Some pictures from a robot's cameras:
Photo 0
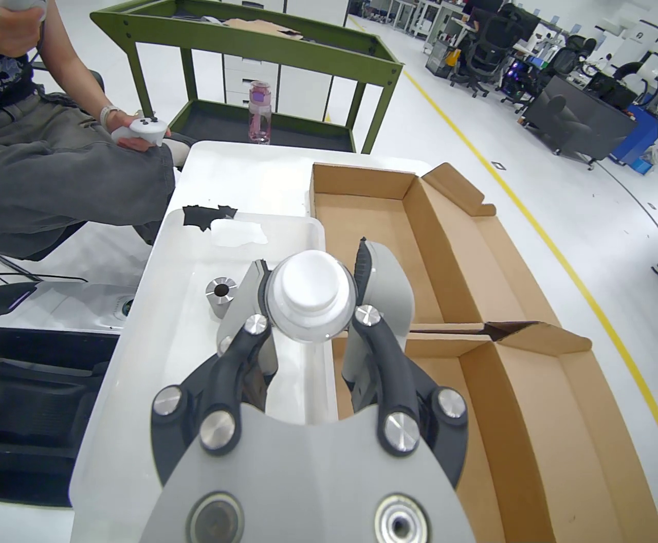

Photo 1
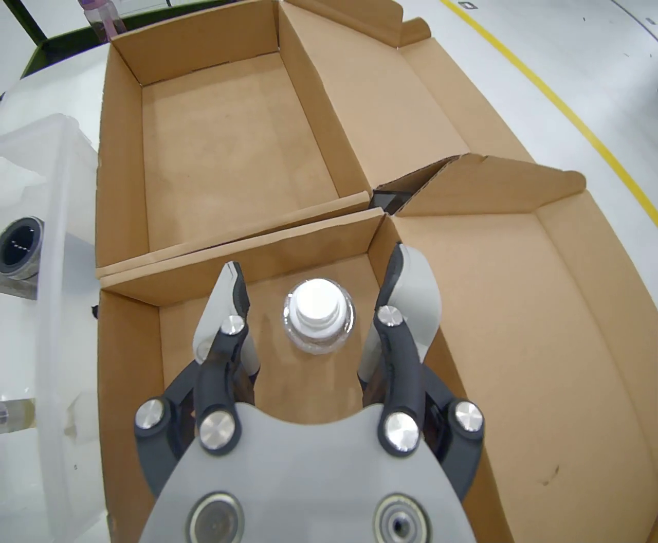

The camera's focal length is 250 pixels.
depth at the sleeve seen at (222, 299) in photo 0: 30.0 cm
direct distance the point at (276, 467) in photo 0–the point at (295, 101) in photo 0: 213.7 cm
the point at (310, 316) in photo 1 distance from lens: 8.5 cm
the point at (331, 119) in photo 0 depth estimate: 211.8 cm
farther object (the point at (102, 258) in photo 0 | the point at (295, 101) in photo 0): The point at (295, 101) in photo 0
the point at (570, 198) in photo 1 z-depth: 24.7 cm
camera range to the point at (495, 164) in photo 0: 214.3 cm
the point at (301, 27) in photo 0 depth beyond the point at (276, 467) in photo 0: 69.6 cm
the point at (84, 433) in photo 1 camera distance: 12.9 cm
